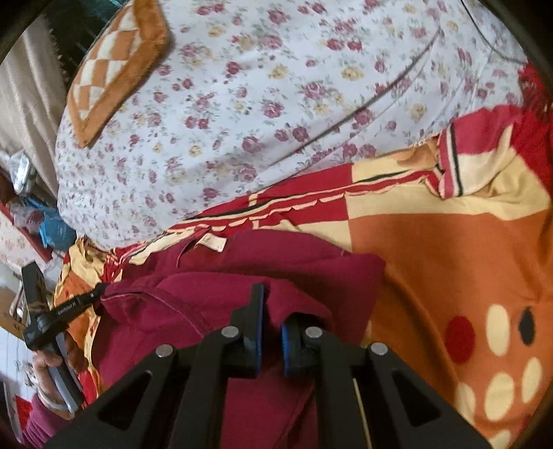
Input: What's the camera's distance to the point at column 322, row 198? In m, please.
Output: 0.25 metres.
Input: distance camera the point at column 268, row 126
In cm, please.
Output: 25 centimetres.
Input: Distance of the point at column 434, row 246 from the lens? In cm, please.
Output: 14 centimetres.
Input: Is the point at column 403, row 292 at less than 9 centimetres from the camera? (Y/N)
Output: N.
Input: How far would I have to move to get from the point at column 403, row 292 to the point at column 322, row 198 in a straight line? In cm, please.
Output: 15 centimetres.
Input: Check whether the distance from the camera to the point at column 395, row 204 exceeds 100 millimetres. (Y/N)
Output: Y.
